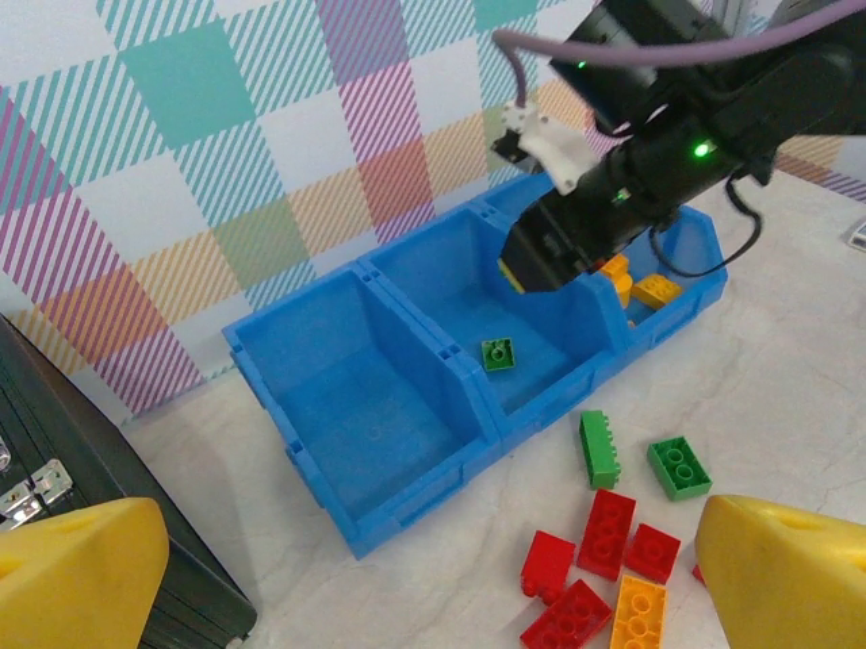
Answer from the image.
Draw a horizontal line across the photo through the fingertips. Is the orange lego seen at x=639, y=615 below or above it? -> below
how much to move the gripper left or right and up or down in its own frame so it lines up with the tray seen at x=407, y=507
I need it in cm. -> 1.5 centimeters left; 25.2 centimeters down
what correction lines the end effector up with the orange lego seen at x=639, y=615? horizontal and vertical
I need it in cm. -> 15.3 centimeters right; 28.1 centimeters down
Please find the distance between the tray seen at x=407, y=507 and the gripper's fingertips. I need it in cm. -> about 36.1 centimeters
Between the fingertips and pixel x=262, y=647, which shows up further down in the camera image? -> pixel x=262, y=647
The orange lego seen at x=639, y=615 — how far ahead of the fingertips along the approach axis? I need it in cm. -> about 18.0 centimeters
